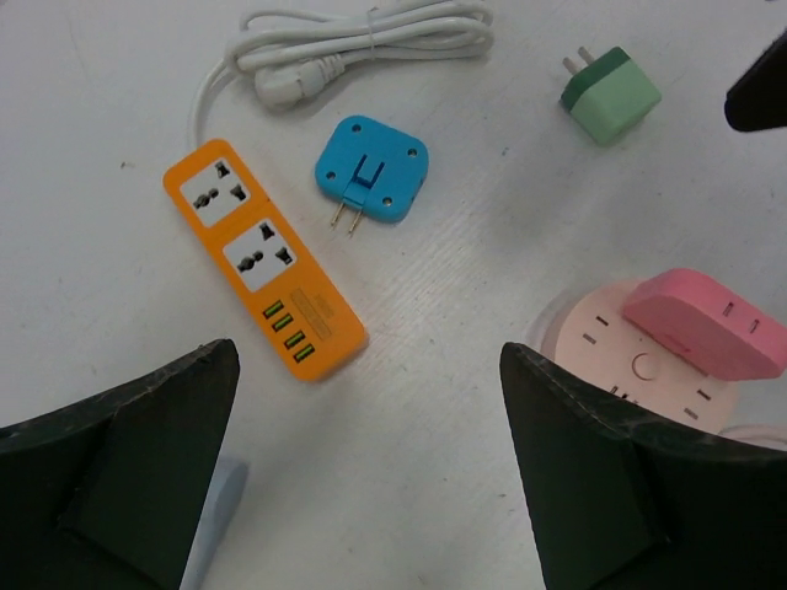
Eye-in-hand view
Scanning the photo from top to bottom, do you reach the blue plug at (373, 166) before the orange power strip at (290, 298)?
yes
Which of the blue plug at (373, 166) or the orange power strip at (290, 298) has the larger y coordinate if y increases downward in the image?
the orange power strip
